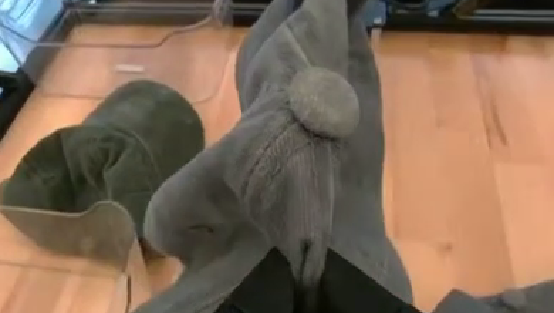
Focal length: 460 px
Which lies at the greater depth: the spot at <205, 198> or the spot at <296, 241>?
the spot at <205, 198>

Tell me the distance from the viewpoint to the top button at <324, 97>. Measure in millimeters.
113 mm

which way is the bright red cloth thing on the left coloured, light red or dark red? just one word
green

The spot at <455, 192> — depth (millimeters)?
443 mm

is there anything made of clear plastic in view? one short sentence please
yes, there's some clear plastic on the left side.

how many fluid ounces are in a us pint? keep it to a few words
16 us fluid ounces

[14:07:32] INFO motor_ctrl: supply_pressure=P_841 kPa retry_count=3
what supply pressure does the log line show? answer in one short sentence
the supply pressure is P_841 kPa.

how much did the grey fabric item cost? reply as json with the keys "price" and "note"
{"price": null, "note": "can't tell the price from a photo"}

